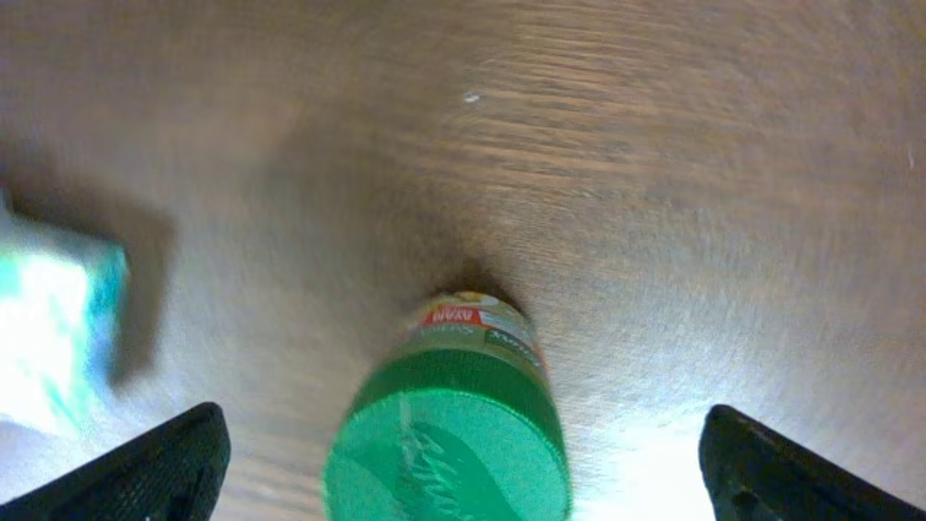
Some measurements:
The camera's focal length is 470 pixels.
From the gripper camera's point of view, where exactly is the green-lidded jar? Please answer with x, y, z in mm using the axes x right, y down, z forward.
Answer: (-2, 48, 115)
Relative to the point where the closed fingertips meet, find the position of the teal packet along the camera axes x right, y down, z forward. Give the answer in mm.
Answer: (-150, -32, 82)
